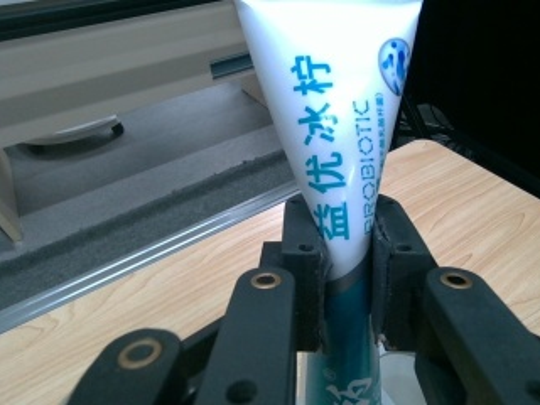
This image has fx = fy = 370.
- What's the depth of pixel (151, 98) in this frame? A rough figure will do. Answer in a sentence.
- Pixel (151, 98) is at a depth of 1.3 metres.
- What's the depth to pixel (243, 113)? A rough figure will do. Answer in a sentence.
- From where the picture was taken, pixel (243, 113) is about 1.8 metres away.
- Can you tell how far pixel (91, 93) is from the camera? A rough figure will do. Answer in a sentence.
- As far as I can tell, pixel (91, 93) is 1.2 metres from the camera.
